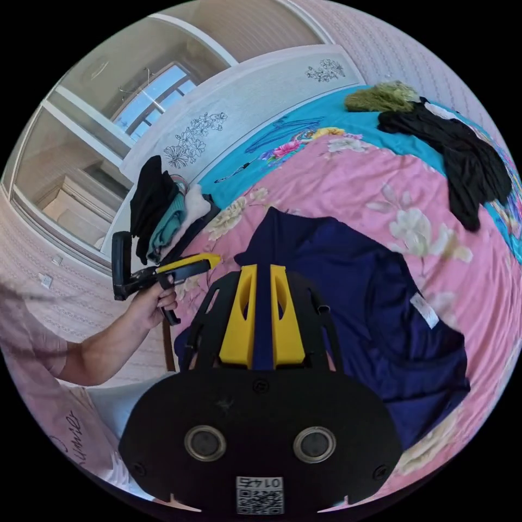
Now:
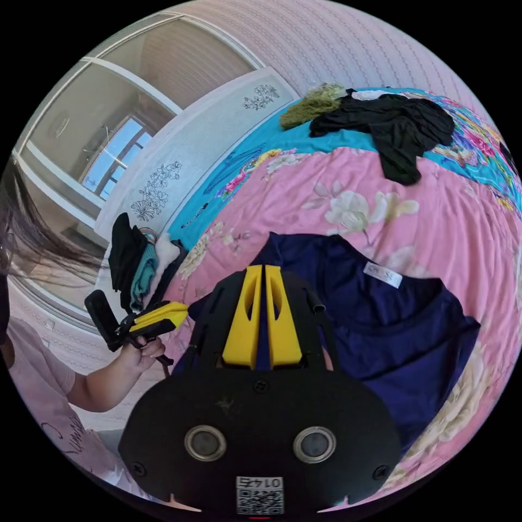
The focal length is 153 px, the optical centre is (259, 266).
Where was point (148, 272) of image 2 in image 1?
[173, 224]
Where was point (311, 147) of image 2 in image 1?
[379, 141]
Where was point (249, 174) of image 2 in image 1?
[304, 145]
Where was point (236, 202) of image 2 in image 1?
[285, 171]
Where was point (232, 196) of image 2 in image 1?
[281, 163]
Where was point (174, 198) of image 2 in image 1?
[213, 149]
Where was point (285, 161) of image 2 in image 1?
[350, 145]
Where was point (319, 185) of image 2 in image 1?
[388, 188]
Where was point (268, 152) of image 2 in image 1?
[328, 128]
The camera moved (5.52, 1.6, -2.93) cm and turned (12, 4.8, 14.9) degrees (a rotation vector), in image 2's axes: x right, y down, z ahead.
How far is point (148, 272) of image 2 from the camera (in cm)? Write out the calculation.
In image 1: (173, 224)
Lens distortion: too large to triangulate
Depth by eye: about 41.6 cm
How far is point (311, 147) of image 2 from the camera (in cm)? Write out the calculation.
In image 1: (379, 141)
Lens distortion: too large to triangulate
Depth by eye: about 37.2 cm
